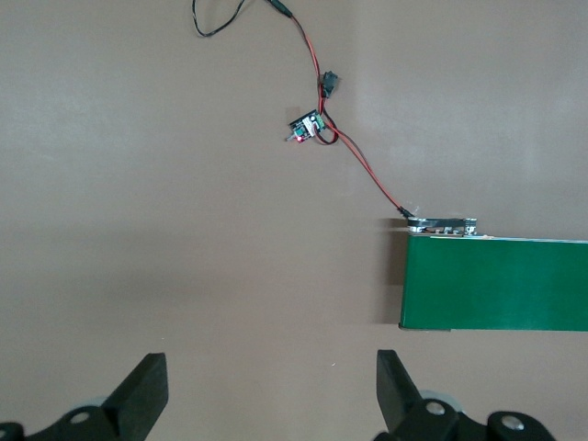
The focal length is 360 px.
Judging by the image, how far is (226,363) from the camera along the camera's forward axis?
631 mm

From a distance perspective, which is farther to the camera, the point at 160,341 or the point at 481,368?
the point at 481,368

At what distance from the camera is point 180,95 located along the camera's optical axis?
56.2cm

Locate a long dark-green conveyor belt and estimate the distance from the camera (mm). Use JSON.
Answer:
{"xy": [496, 284], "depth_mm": 561}

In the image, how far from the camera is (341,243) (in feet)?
2.003

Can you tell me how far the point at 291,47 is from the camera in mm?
560

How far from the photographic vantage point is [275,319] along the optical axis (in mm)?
624

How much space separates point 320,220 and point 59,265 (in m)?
0.443

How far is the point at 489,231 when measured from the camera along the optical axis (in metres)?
0.620

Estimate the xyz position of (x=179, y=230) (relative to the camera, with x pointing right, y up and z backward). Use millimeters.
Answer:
(-196, -9, -593)

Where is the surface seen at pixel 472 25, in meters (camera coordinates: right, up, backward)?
(0.283, 0.321, -0.568)

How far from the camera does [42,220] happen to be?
0.578 metres

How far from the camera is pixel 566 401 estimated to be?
677 mm

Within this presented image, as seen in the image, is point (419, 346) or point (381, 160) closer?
point (381, 160)

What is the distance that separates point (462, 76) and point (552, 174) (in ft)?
0.764

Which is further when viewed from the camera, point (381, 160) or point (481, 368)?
point (481, 368)

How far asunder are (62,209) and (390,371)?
0.617 meters

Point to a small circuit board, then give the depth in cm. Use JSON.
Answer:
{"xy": [309, 129], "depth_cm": 57.0}

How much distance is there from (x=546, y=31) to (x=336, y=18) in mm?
344
